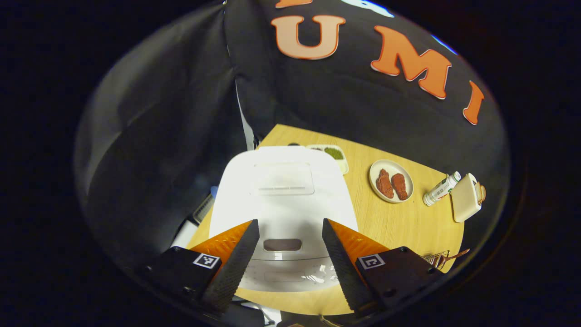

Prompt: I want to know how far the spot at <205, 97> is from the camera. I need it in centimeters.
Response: 56.4

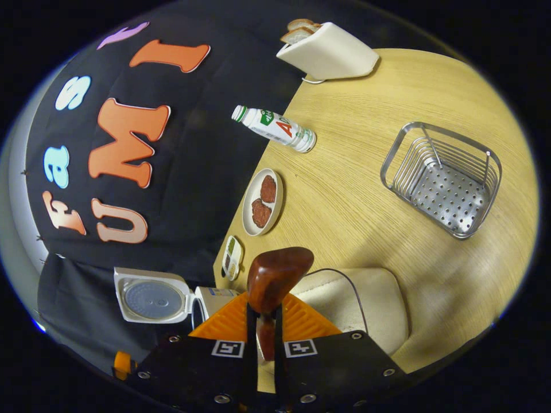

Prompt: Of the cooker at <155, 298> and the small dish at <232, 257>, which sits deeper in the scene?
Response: small dish

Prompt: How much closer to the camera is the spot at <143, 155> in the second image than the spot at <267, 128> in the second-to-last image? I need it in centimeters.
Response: 44.3

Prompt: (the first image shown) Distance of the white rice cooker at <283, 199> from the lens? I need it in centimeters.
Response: 22.3

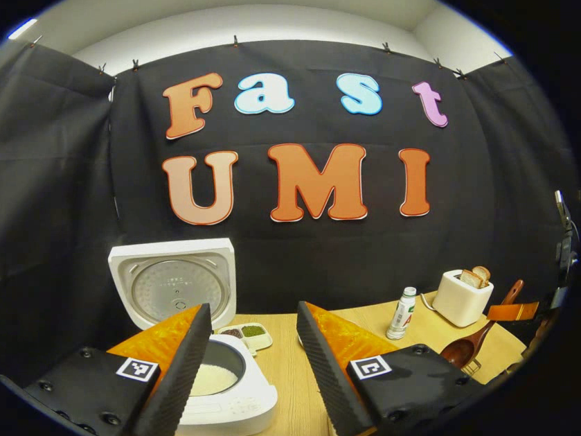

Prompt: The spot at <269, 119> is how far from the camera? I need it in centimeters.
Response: 76.9

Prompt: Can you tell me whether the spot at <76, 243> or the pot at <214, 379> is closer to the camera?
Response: pot at <214, 379>

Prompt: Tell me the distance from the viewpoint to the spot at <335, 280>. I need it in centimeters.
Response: 82.4

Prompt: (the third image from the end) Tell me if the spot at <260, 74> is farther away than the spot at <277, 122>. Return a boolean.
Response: False

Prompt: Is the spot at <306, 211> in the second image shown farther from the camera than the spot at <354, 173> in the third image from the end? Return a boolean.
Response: False

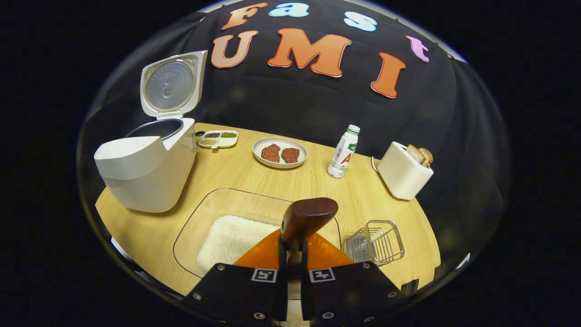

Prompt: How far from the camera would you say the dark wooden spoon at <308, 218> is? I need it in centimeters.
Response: 7.7

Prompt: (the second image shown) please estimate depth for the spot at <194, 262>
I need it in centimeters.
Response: 85.8

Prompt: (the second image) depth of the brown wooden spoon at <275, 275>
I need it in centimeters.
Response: 8.1

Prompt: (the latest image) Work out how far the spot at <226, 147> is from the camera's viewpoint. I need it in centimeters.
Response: 52.6

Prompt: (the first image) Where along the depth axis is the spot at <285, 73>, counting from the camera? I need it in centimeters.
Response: 56.5

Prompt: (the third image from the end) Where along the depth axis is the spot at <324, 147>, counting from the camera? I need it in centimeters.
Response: 35.2

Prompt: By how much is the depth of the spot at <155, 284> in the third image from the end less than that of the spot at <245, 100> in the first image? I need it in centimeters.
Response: 44.3

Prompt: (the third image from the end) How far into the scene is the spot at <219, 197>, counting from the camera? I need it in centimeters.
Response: 72.7

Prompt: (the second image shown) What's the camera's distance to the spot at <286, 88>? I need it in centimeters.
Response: 54.3

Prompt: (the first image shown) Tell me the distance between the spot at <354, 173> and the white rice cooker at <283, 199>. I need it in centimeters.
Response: 36.8

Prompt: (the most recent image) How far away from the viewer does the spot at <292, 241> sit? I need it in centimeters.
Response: 9.6

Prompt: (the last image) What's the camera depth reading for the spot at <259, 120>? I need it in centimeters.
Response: 70.7

